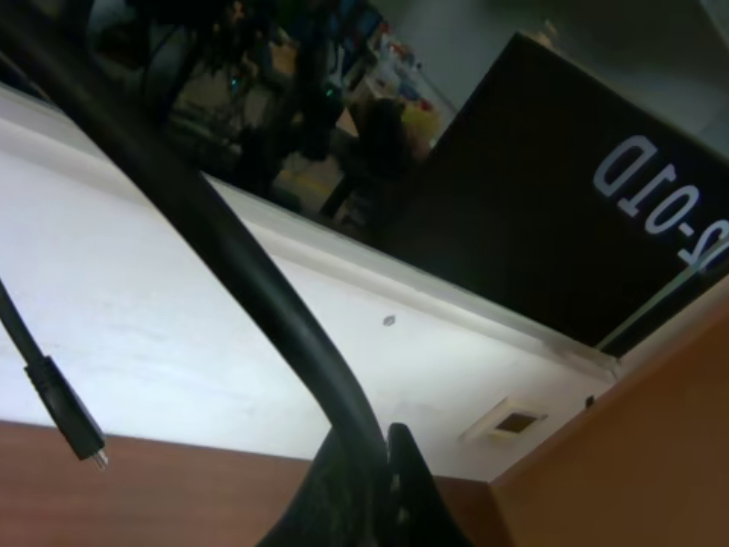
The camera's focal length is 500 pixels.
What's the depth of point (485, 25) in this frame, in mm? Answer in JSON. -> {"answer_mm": 526}
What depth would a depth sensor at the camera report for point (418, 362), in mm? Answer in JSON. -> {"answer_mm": 739}
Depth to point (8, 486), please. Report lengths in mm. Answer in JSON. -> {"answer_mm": 559}
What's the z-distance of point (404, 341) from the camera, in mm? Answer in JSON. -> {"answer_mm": 699}
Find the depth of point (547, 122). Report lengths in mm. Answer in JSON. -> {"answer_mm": 613}
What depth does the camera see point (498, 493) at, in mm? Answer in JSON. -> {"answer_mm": 1084}
